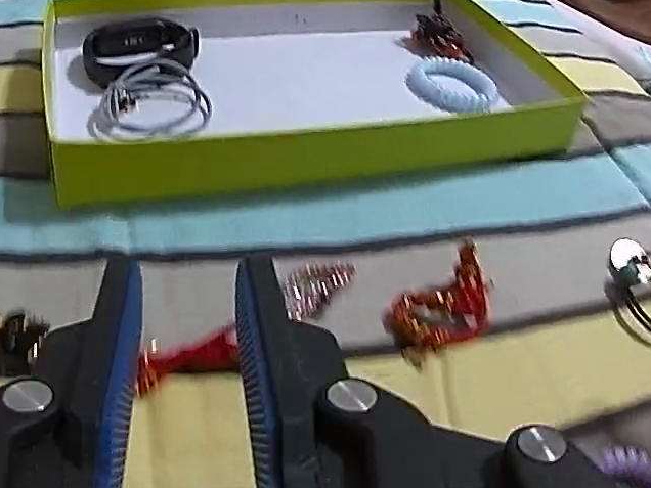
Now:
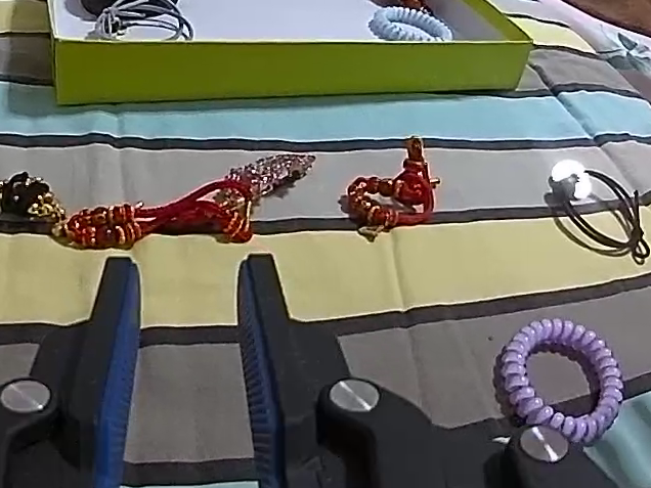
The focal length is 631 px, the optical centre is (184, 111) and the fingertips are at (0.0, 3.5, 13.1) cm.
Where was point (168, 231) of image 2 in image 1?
[187, 372]
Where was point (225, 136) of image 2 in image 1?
[250, 242]
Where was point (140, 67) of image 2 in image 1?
[151, 165]
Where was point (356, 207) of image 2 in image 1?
[401, 327]
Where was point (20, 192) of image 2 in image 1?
[17, 337]
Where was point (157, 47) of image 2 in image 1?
[169, 141]
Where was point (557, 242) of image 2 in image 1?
[618, 344]
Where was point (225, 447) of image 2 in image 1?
out of view
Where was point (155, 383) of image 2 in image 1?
out of view
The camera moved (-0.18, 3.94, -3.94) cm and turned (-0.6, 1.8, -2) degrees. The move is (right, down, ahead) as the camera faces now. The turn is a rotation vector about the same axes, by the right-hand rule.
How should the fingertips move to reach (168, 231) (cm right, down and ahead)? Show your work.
Match in image 1: (187, 372)
Lens distortion: too large to triangulate
Depth by eye ≈ 23.7 cm
Right of the camera = (x - centre x) · depth / focal length = (168 - 184) · 23.7 / 631 = -0.6 cm
Down from the camera = (y - centre y) · depth / focal length = (231 - 111) · 23.7 / 631 = 4.5 cm
From the fingertips = (right, down, depth) - fingertips = (-0.6, 4.5, 23.7) - (0.0, 3.5, 13.1) = (-0.6, 1.0, 10.6) cm
Would closing now pinch that exact spot? no
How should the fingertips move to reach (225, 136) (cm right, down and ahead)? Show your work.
Match in image 1: (250, 242)
Lens distortion: small
Without the rotation = (250, 242) rotated by (0.6, -1.8, 2) degrees = (225, 237)
Disparity in y = 237 - 136 = 101 px
Pixels from centre = 237 - 111 = 126 px
Depth = (focal length · move down - pixels from centre · move ahead) / disparity = (631 · 3.94 - 126 · (-3.94)) / 101 = (2486.14 - (-496.44)) / 101 = 2982.58 / 101 = 29.5 cm
Right of the camera = (x - centre x) · depth / focal length = (225 - 184) · 29.5 / 631 = 1.9 cm
Down from the camera = (y - centre y) · depth / focal length = (136 - 111) · 29.5 / 631 = 1.2 cm
From the fingertips = (right, down, depth) - fingertips = (1.9, 1.2, 29.5) - (0.0, 3.5, 13.1) = (1.9, -2.3, 16.4) cm
Would closing now pinch that exact spot? no
